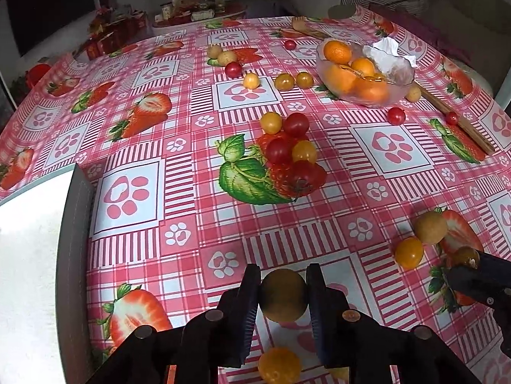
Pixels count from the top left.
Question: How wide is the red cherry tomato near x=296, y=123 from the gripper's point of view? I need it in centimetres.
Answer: The red cherry tomato near x=296, y=123 has a width of 2.1 cm.

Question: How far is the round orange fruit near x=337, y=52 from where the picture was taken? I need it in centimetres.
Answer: Seen from the camera, the round orange fruit near x=337, y=52 lies at a depth of 23.1 cm.

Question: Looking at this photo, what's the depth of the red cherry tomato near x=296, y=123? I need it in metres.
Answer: The red cherry tomato near x=296, y=123 lies at roughly 0.197 m from the camera.

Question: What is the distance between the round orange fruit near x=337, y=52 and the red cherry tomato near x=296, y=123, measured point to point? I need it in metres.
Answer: A straight line from the round orange fruit near x=337, y=52 to the red cherry tomato near x=296, y=123 would be 0.128 m long.

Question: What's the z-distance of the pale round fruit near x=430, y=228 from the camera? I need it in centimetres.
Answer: In camera coordinates, the pale round fruit near x=430, y=228 has a depth of 14.7 cm.

